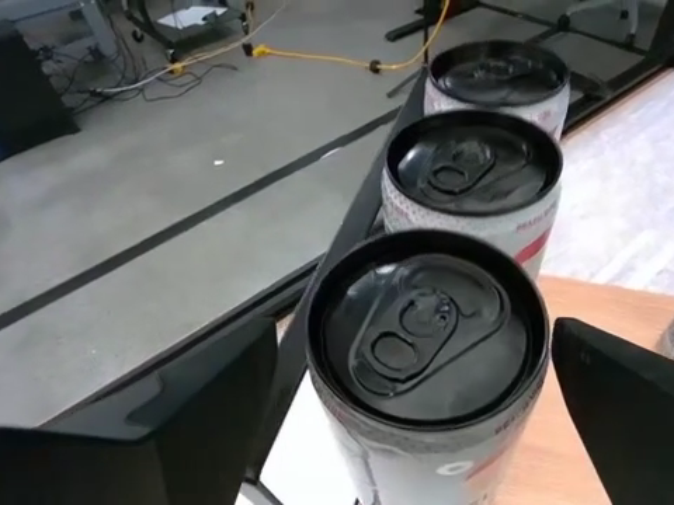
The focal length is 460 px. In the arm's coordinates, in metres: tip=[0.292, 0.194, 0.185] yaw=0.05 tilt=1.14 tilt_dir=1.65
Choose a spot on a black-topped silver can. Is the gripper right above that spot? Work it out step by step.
Black-topped silver can: at (428, 321)
Going straight down, the gripper lands at: (411, 336)
Offset right in the picture: about 0.004 m
Offset up in the picture: about -0.001 m
Picture right, in the arm's axes = (cos(yaw), sin(yaw)) = (cos(0.05), sin(0.05)) = (0.999, 0.050)
Picture up, in the arm's axes = (-sin(yaw), cos(yaw)) = (-0.050, 0.999)
Move = offset right * picture right + offset up * picture up = 0.004 * (0.999, 0.050) + (-0.001) * (-0.050, 0.999) = (0.004, -0.001) m
New position = tip + move = (0.292, 0.194) + (0.004, -0.001) = (0.296, 0.193) m
Length of the move = sqrt(0.004^2 + (-0.001)^2) = 0.004 m
Lined up (within 0.02 m)? 0.004 < 0.02, so yes
